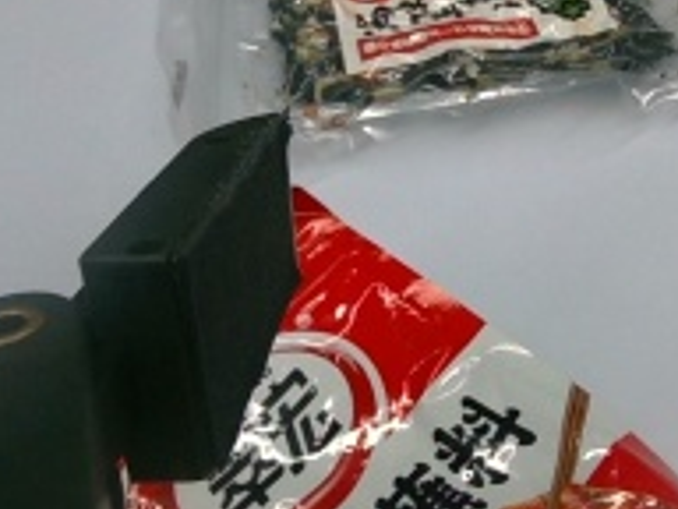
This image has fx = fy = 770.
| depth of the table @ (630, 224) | 27.4 centimeters |
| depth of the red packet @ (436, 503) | 22.1 centimeters |
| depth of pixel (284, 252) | 10.6 centimeters |
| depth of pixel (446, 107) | 30.3 centimeters |
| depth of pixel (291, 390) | 25.2 centimeters |
